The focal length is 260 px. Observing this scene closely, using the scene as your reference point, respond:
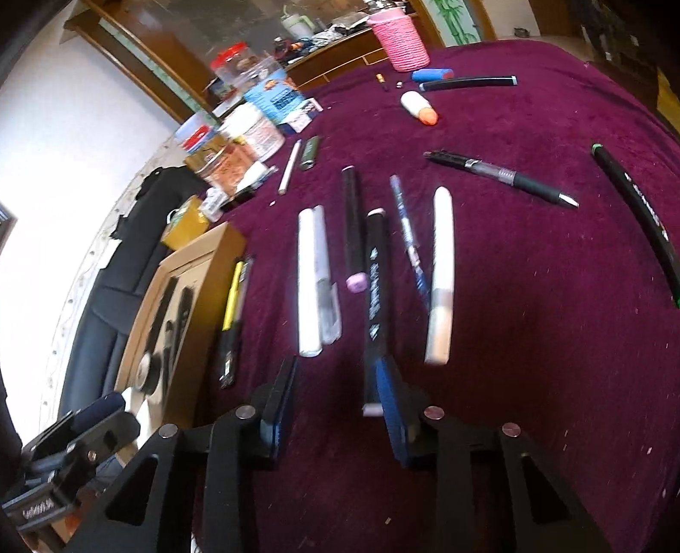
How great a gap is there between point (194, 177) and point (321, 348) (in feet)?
5.25

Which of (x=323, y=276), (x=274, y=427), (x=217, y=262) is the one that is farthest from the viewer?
(x=217, y=262)

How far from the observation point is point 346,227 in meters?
0.21

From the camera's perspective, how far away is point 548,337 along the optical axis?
0.10 metres

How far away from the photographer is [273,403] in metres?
0.08

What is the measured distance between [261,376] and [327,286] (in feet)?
0.29

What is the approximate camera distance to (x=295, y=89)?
0.44 meters

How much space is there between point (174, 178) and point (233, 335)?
150.0cm

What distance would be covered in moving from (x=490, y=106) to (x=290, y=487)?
409 mm

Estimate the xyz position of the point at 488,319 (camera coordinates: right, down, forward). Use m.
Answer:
(0.082, 0.023, 0.129)

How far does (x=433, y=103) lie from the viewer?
0.920 ft

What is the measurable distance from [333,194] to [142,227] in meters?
1.32

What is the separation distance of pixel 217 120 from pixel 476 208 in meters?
1.63

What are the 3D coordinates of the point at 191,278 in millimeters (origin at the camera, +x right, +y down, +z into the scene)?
(-217, 0, 344)

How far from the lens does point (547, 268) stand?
0.12m

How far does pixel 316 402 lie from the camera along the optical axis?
155mm

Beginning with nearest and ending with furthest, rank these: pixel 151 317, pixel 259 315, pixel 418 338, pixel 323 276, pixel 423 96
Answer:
pixel 418 338
pixel 323 276
pixel 259 315
pixel 423 96
pixel 151 317

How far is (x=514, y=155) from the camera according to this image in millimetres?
175

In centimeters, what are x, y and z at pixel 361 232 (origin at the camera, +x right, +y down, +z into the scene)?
(1.6, -3.3, 20.0)

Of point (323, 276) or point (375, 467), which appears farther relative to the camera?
point (323, 276)

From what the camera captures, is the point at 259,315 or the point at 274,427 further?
the point at 259,315

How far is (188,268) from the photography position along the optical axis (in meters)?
0.37

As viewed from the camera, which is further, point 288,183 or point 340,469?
point 288,183
